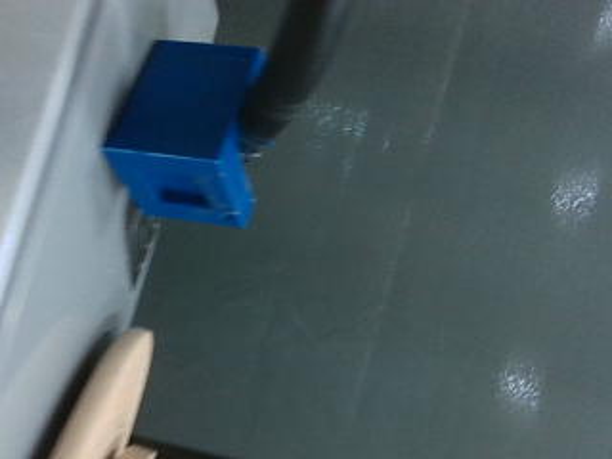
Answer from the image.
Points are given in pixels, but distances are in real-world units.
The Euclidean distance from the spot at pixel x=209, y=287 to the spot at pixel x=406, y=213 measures 175 millimetres.
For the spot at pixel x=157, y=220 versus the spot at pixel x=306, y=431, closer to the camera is the spot at pixel x=157, y=220.
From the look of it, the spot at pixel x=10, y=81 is 145 millimetres from the camera.
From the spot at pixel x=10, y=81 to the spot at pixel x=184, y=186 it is 67 millimetres.
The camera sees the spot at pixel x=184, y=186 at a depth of 200 millimetres.
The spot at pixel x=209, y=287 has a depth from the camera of 473 millimetres.
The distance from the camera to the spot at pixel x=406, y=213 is 494 millimetres.
